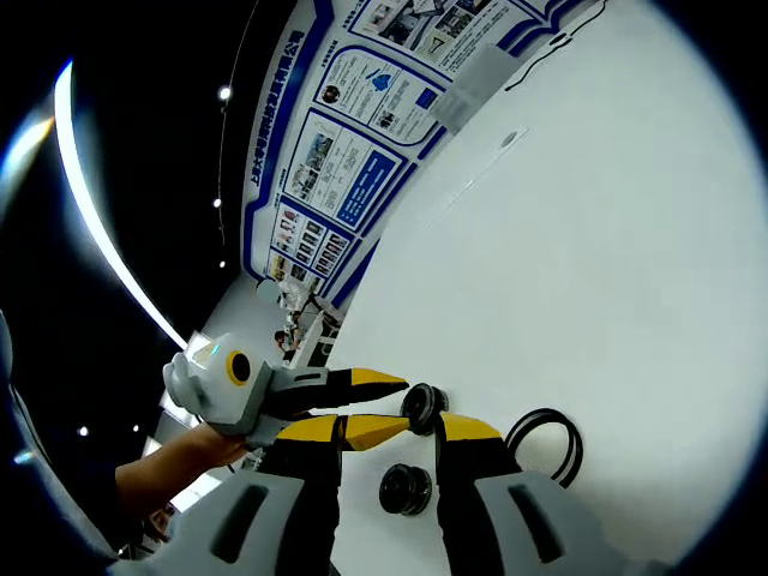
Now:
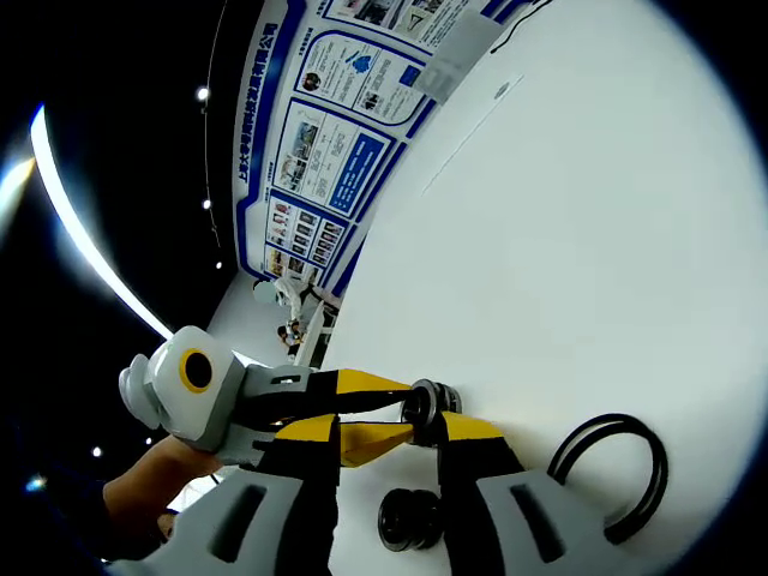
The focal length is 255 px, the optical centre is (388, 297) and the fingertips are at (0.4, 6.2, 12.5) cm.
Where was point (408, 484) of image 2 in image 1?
[407, 460]
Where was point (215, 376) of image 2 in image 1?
[252, 373]
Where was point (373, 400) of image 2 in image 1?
[381, 390]
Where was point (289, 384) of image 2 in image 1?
[312, 380]
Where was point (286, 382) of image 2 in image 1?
[308, 378]
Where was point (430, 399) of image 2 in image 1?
[426, 398]
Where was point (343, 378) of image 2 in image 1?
[356, 375]
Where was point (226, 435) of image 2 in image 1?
[257, 421]
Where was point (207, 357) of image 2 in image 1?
[247, 357]
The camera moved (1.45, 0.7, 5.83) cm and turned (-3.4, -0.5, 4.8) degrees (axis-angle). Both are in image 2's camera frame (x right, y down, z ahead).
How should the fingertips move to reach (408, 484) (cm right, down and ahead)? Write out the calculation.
In image 1: (407, 460)
Lens distortion: too large to triangulate
Estimated depth ~ 13.5 cm
Right of the camera ~ 1.3 cm
Down from the camera ~ 12.4 cm
Offset = (right, down, depth) - fingertips = (1.3, 12.4, 13.5) - (0.4, 6.2, 12.5) = (0.9, 6.2, 1.0) cm
Between the fingers? no
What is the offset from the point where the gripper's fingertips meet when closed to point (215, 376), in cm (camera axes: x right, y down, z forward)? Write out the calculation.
In image 1: (252, 373)
Lens distortion: too large to triangulate
Estimated depth ~ 13.4 cm
Right of the camera ~ -11.5 cm
Down from the camera ~ 5.2 cm
Offset = (right, down, depth) - fingertips = (-11.5, 5.2, 13.4) - (0.4, 6.2, 12.5) = (-11.9, -1.0, 0.9) cm
Between the fingers? no
